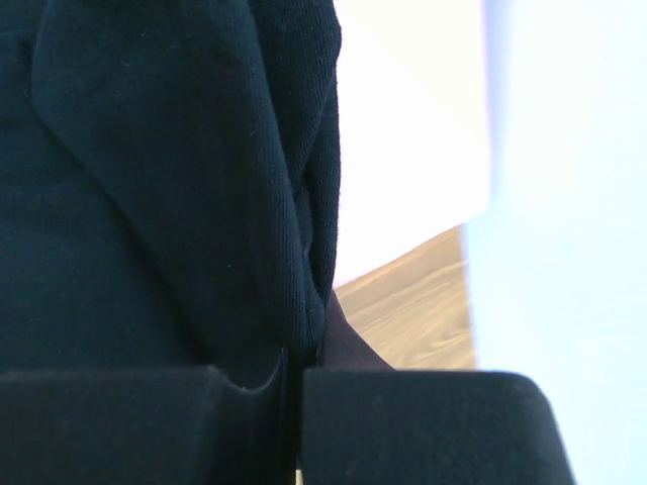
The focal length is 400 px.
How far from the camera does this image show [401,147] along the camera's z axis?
0.948ft

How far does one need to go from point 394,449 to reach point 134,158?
13.2cm

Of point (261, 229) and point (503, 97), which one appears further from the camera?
point (503, 97)

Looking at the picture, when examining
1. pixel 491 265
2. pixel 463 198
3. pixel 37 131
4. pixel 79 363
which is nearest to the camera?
pixel 79 363

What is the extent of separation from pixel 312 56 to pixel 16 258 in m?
0.13

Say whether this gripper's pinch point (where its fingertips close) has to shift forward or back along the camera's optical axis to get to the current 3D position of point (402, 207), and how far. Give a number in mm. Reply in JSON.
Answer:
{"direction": "forward", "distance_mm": 143}

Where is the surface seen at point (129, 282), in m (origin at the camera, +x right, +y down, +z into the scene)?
(-0.068, 0.013, 0.137)

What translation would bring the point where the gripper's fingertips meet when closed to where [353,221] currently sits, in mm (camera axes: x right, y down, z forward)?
(24, -35, 112)

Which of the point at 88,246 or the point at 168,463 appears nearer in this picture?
the point at 168,463

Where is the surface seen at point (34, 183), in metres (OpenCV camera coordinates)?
(-0.112, -0.024, 0.151)

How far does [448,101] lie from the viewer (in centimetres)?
32.0

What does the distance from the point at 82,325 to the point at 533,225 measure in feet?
1.19

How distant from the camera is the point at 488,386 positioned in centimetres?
3.3

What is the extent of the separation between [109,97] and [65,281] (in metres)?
0.07

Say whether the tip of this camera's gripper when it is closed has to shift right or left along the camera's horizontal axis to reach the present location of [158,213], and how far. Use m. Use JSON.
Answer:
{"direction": "left", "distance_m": 0.050}

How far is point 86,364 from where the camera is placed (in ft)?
0.43

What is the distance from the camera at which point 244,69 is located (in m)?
0.10

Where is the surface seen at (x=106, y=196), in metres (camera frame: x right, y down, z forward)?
(-0.079, -0.017, 0.142)

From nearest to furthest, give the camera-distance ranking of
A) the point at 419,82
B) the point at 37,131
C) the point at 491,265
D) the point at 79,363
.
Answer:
the point at 79,363, the point at 37,131, the point at 419,82, the point at 491,265

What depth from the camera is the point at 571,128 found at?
32.4cm

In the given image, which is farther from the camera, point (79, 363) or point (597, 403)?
point (597, 403)

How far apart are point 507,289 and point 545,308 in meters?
0.04

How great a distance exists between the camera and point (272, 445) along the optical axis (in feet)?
0.19

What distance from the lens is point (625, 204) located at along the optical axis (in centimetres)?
30.9

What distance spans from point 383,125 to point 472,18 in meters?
0.15

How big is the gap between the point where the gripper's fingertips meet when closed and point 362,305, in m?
0.15

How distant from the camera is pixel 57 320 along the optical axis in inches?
5.40
